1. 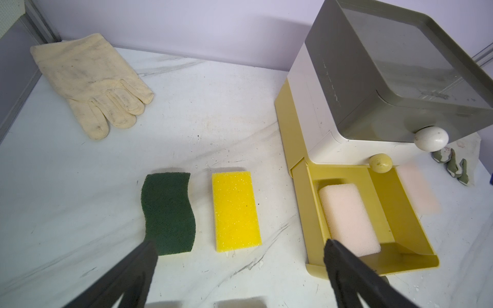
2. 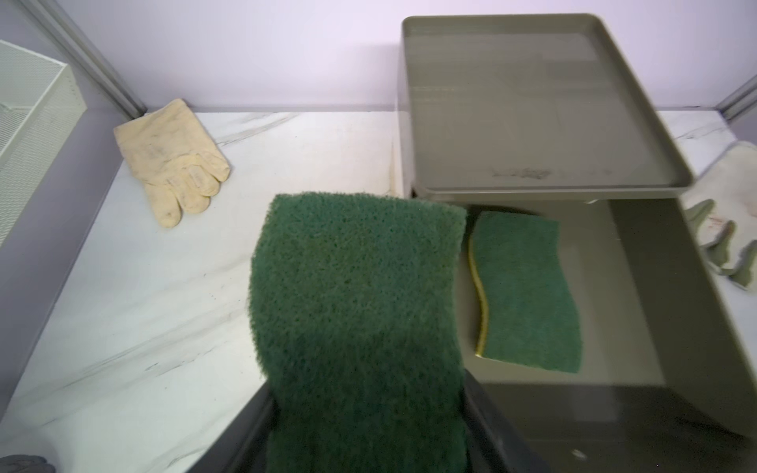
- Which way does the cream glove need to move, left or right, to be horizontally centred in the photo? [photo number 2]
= right
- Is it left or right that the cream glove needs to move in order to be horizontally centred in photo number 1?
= right
